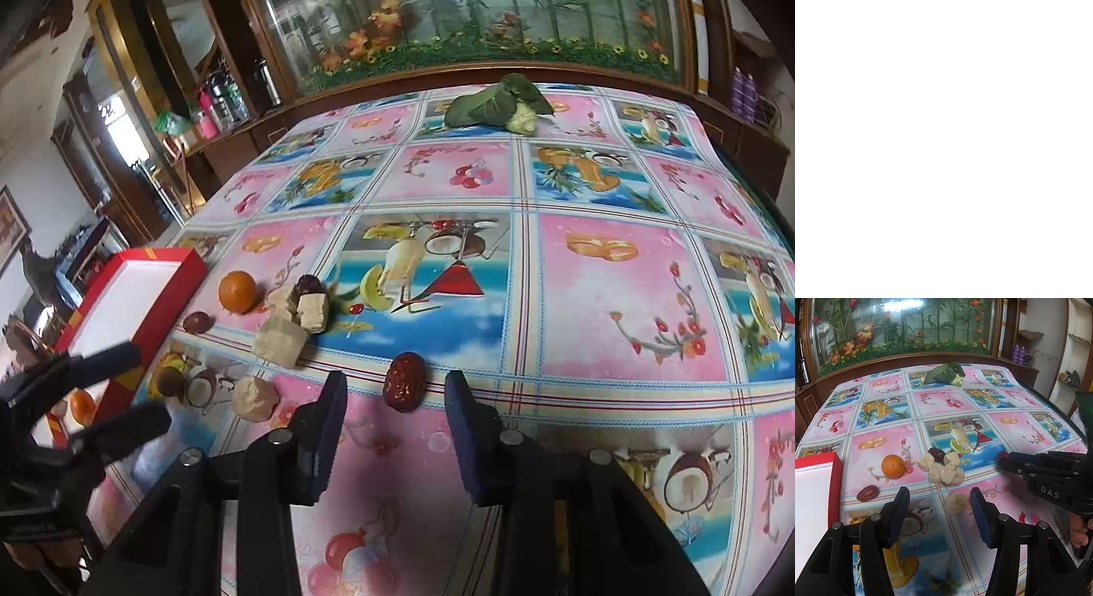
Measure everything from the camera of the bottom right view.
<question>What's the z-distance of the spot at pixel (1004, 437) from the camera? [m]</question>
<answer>0.257 m</answer>
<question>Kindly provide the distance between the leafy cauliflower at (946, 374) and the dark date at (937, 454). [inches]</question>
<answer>12.3 in</answer>
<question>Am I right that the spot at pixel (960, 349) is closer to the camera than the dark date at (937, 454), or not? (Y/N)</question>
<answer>N</answer>
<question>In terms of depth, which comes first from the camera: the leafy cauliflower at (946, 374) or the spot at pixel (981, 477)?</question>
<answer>The spot at pixel (981, 477)</answer>
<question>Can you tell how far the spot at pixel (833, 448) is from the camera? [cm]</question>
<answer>21.3 cm</answer>
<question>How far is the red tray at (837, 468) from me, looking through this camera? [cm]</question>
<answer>16.2 cm</answer>
